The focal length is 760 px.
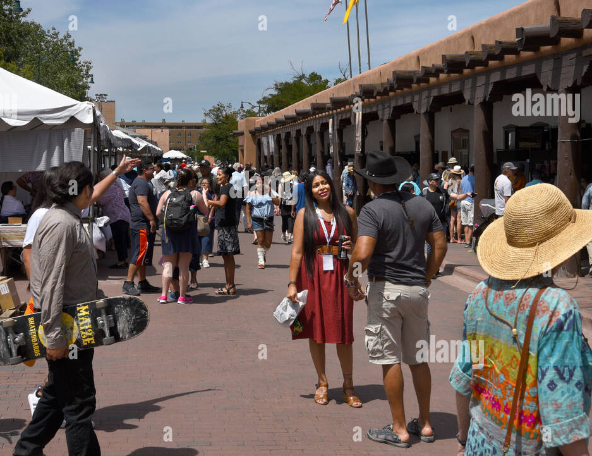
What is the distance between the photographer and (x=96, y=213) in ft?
44.8

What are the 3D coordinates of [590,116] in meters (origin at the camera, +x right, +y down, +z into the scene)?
(6.83, -2.60, 17.89)

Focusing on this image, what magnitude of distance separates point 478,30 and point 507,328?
14.7 meters

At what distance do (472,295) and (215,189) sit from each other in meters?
10.6

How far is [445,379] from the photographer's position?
22.7 ft

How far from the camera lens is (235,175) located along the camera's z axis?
2000cm

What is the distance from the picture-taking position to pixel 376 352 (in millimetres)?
5126

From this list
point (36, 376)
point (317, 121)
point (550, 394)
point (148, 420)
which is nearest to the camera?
point (550, 394)

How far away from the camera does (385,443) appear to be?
5.13 metres

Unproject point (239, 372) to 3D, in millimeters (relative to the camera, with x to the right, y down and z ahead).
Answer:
(-525, 1327, 6987)

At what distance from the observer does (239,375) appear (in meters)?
6.88

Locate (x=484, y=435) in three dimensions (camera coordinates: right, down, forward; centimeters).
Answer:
(70, 77, 285)

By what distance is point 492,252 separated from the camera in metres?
2.96

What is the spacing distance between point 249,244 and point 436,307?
9789 mm

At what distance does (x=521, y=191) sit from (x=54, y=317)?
2469 millimetres

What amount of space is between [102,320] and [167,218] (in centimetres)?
596

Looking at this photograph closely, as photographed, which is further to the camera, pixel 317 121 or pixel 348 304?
pixel 317 121

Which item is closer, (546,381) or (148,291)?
(546,381)

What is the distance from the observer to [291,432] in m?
5.30

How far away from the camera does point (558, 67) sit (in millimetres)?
13129

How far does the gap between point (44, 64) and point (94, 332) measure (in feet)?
191

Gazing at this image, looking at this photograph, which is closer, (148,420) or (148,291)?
(148,420)

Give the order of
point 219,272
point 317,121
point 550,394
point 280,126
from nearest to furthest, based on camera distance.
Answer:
point 550,394
point 219,272
point 317,121
point 280,126
